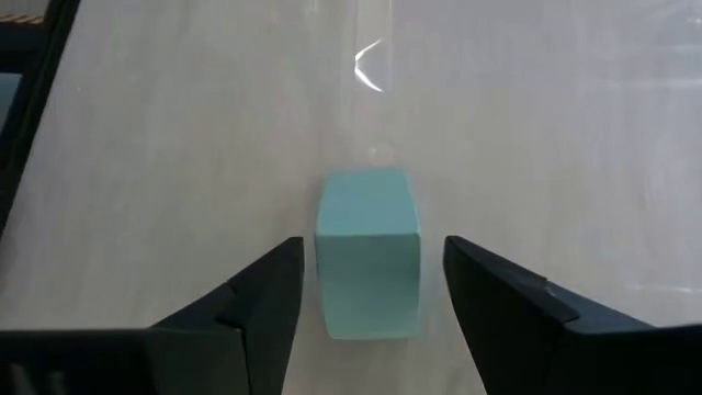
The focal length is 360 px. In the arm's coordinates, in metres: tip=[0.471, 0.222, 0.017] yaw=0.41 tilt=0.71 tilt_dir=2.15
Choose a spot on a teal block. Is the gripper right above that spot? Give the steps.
Teal block: at (369, 251)
Spot straight below the gripper: (383, 255)
Offset right in the image ≈ -0.004 m
Offset up in the image ≈ -0.001 m
Image right, in the arm's axes = (cos(yaw), sin(yaw)) = (cos(0.41), sin(0.41)) = (0.917, 0.399)
Image up, in the arm's axes = (-sin(yaw), cos(yaw)) = (-0.399, 0.917)
Move = offset right · image right + offset up · image up = -0.004 · (0.917, 0.399) + (-0.001) · (-0.399, 0.917) = (-0.003, -0.003) m
New position = tip + move = (0.471, 0.222) + (-0.003, -0.003) = (0.468, 0.219) m
Distance to move = √((-0.003)² + (-0.003)²) = 0.004 m
Lined up (within 0.02 m)? 0.004 < 0.02, so yes
